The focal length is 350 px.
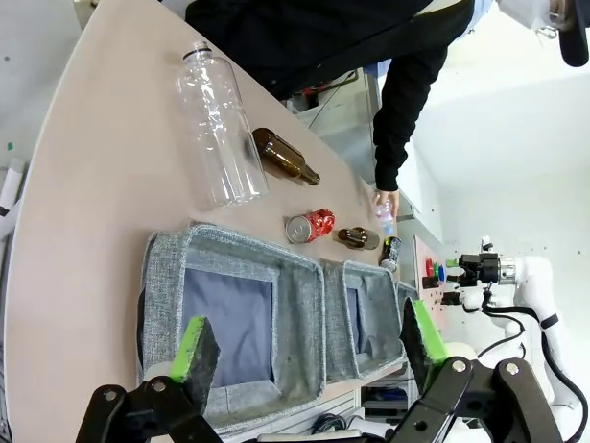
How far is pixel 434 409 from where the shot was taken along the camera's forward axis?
76 millimetres

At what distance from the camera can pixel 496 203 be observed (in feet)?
10.395

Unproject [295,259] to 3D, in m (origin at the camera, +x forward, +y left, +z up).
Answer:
(0.512, 0.000, -0.057)

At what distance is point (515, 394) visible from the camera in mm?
75

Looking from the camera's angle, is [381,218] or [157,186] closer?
[157,186]

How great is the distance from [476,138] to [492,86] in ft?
2.059

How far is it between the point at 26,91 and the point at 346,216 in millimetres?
1098

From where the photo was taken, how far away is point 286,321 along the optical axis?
0.552 metres

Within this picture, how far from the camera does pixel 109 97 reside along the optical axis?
35.1cm

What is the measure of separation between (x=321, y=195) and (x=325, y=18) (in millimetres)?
385

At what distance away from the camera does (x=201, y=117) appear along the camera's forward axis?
1.472 feet

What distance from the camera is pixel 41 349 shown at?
244 mm

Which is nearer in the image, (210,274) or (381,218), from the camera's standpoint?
(210,274)

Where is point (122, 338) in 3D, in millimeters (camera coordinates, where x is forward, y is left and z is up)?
(323, 183, -124)

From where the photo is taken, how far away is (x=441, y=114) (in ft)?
7.187

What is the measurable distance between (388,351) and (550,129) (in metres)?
2.452

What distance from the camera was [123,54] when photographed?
37.0 centimetres

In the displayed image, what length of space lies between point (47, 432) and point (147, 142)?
344 mm

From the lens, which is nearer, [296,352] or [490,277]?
[296,352]

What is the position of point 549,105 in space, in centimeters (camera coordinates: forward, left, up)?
(187.5, -177.5, 81.5)

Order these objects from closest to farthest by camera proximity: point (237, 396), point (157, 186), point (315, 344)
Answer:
point (157, 186) → point (237, 396) → point (315, 344)

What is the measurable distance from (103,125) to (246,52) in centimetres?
36.2

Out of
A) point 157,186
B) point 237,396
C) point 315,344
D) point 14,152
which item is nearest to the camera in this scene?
point 157,186
